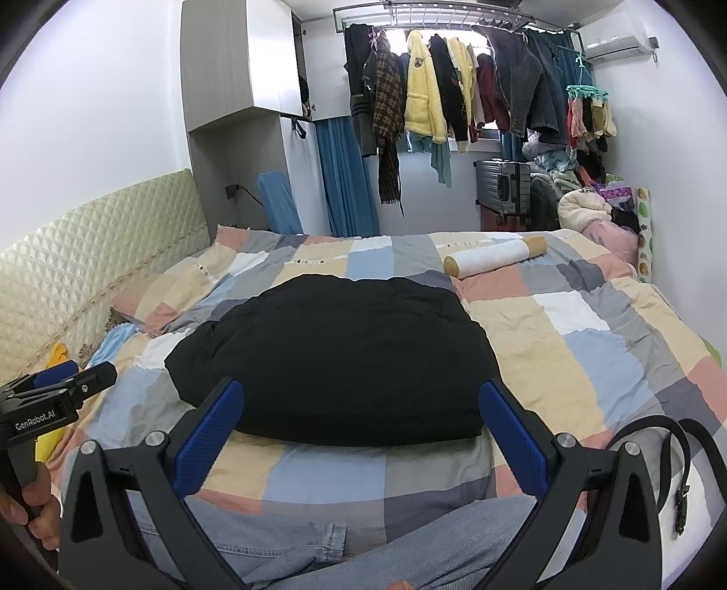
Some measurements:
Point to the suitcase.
(505, 186)
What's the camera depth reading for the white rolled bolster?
77.0 cm
